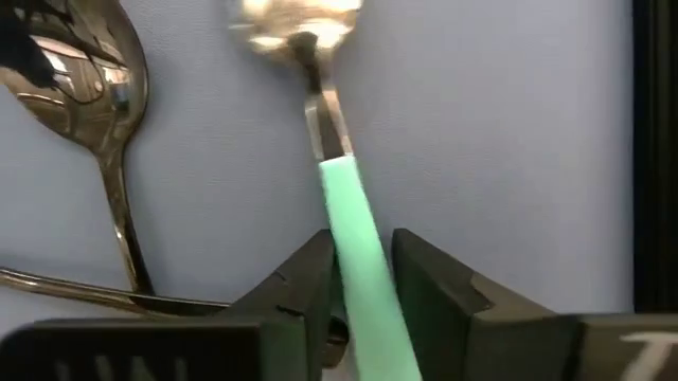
1. Measure the straight-line distance from the all-metal spoon at pixel (90,73) to the teal-handled spoon at pixel (355,229). (Unit: mm) No need to be exact. Write numbers in words.
seventy-five millimetres
2. Are the camera and the teal-handled spoon at pixel (355,229) separated by more than 70 millimetres? Answer yes or no.
yes
3. At what distance from the camera does the all-metal spoon at pixel (90,73) appear, in mm? No need to be exact. Write numbers in words.
eighty-two millimetres
4. the depth at pixel (559,196), in mm? No need to be exact. Write numbers in words.
ninety-seven millimetres
